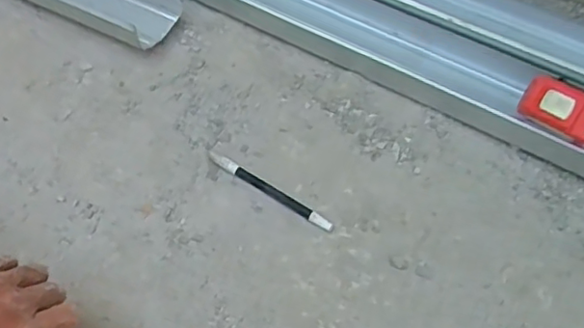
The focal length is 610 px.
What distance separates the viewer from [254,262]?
551 millimetres

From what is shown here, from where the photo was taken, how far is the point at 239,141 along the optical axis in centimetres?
62.3

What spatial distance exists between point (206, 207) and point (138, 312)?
0.376 feet

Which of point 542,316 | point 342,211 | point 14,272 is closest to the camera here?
point 14,272

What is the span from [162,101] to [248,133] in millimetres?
105

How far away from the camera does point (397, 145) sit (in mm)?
613

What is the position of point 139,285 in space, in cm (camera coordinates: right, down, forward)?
(-13.6, 10.8, 54.5)

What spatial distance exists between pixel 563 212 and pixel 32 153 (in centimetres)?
52.5

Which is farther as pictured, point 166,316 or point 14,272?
point 166,316

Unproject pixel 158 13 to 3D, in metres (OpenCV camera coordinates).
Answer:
(-0.151, -0.171, 0.694)

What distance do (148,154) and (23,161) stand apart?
0.414ft

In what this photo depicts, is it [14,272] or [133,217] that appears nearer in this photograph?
[14,272]

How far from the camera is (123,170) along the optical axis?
2.004ft

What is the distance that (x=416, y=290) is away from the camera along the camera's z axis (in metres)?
0.53

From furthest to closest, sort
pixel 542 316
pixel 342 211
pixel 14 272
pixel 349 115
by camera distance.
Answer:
1. pixel 349 115
2. pixel 342 211
3. pixel 542 316
4. pixel 14 272

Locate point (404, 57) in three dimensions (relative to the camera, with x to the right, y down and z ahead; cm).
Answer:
(13.0, -12.4, 71.1)

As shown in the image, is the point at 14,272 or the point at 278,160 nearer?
the point at 14,272

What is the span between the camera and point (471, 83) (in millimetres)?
686

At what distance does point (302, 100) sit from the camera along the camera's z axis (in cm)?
64.7

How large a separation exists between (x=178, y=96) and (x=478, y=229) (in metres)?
0.34

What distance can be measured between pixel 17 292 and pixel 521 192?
446 mm

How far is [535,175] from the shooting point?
1.955 feet

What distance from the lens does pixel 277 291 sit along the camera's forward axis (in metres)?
0.54
